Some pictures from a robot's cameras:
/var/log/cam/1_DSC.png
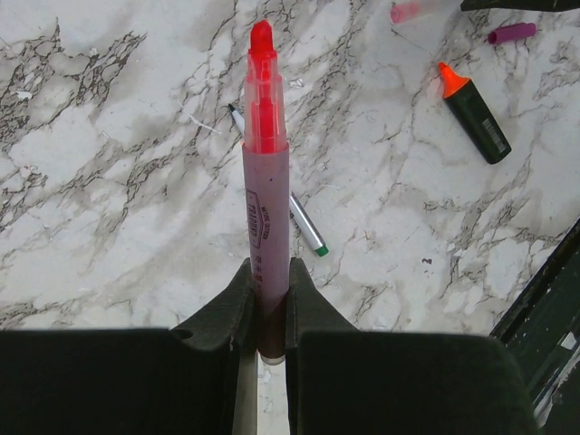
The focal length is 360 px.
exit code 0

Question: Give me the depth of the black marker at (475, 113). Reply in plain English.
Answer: 0.297 m, roughly.

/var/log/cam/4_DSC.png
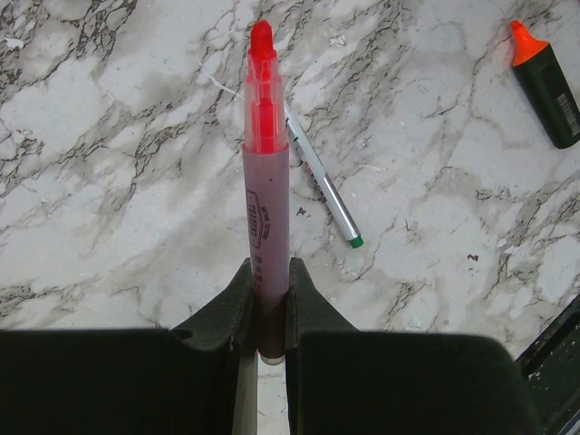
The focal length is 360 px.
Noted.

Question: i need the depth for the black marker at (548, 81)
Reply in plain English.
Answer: Around 0.245 m.

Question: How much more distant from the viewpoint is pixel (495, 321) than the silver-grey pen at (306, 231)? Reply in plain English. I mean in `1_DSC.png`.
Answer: 0.043 m.

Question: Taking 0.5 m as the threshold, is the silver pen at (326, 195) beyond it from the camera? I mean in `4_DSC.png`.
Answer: No.

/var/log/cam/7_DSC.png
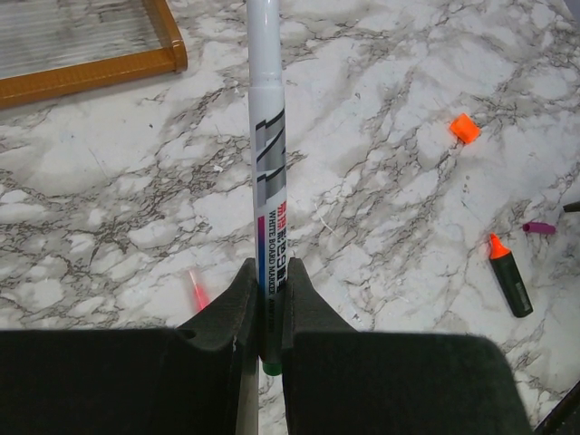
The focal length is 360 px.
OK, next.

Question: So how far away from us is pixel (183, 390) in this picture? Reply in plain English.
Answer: Looks like 0.044 m.

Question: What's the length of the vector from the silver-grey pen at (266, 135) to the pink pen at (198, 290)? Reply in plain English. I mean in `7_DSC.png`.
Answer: My estimate is 0.237 m.

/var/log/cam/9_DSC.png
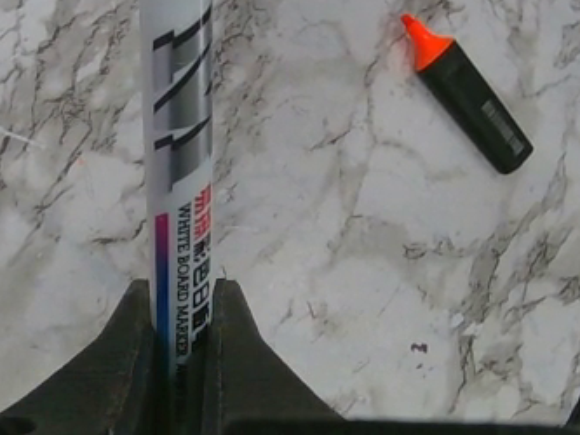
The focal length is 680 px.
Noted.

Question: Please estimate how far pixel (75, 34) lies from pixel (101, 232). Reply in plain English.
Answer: Best guess: 0.090 m.

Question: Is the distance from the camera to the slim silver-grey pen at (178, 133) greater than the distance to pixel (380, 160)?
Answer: No.

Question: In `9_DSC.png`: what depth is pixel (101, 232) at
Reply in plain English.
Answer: Estimated at 0.287 m.

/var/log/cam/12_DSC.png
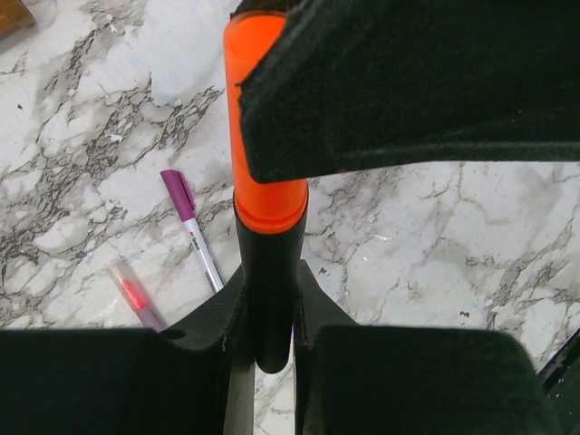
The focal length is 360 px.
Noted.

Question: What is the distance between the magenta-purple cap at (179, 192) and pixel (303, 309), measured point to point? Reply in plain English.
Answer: Looks like 0.205 m.

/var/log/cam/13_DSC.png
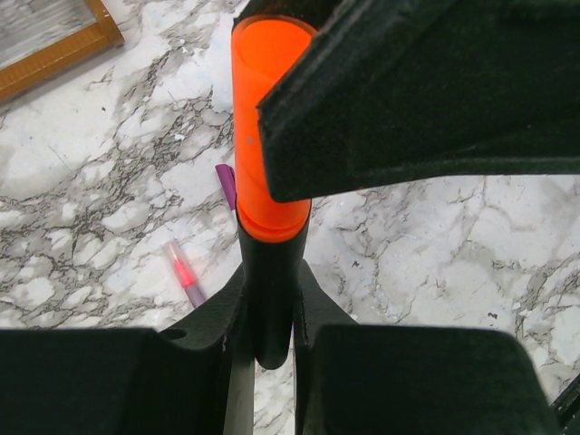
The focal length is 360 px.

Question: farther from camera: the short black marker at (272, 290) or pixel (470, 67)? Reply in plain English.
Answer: The short black marker at (272, 290) is further.

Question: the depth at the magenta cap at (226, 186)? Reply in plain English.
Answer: Roughly 0.305 m.

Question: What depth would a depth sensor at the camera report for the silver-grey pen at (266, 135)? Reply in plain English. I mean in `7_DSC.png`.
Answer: The depth is 0.094 m.

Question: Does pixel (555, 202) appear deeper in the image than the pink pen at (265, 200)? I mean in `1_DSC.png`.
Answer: Yes.

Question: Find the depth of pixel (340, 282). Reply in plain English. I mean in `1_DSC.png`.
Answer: The camera is 0.288 m from pixel (340, 282).

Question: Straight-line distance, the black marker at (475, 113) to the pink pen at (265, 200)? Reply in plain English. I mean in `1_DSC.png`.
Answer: Estimated: 0.278 m.

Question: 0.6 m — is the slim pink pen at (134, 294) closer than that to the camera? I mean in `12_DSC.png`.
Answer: Yes.

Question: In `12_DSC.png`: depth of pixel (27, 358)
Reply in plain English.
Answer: The depth is 0.032 m.

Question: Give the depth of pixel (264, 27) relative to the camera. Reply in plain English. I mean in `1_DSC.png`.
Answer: About 0.070 m.

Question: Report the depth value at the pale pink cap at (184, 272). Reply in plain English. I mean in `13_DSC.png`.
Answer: Estimated at 0.293 m.

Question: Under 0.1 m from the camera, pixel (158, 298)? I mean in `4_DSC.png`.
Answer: No.

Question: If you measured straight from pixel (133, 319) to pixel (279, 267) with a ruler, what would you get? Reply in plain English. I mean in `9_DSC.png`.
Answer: 0.204 m

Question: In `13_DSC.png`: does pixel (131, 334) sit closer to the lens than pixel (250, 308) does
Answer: Yes.

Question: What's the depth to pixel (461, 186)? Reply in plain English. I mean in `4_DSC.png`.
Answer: Close to 0.258 m.

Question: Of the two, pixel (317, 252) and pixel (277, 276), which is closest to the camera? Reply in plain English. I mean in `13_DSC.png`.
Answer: Pixel (277, 276), I think.

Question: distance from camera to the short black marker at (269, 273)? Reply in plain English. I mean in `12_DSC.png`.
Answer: Close to 0.089 m.

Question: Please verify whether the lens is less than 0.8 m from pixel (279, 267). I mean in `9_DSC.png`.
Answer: Yes.

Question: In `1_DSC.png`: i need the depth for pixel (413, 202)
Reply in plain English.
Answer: 0.301 m or so.

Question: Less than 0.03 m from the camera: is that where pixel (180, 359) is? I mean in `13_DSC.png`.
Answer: No.

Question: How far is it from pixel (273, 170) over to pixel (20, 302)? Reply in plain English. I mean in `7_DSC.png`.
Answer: Just about 0.272 m.

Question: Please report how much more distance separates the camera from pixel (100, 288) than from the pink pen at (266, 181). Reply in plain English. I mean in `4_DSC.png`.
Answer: Pixel (100, 288) is 0.140 m farther back.

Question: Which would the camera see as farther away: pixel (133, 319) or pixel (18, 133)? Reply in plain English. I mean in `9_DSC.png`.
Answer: pixel (18, 133)

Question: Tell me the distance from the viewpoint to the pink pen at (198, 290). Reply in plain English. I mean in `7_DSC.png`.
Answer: 0.304 m.

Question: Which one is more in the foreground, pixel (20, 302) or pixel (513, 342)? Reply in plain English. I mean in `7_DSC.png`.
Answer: Pixel (20, 302) is nearer.

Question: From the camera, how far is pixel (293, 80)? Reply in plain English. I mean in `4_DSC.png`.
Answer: Roughly 0.230 m.

